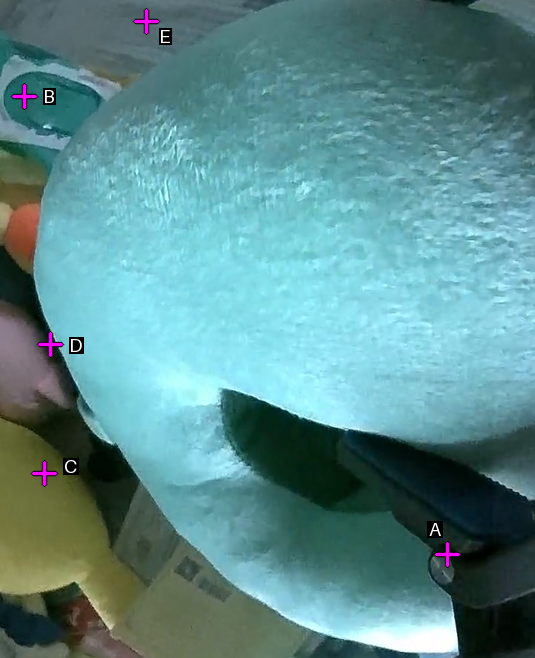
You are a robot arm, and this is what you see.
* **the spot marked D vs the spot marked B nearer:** spot marked B
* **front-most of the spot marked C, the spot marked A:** spot marked A
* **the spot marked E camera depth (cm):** 31.7
